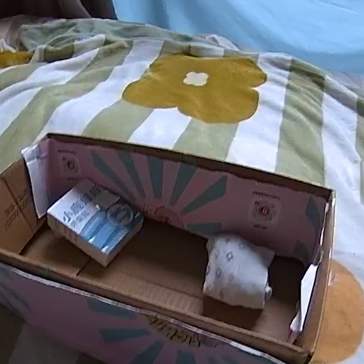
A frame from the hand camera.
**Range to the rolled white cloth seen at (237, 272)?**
31.5 centimeters

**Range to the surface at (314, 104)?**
64.3 centimeters

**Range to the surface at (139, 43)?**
82.4 centimeters

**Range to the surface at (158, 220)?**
40.8 centimeters

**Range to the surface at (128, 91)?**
66.9 centimeters

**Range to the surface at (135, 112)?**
59.1 centimeters

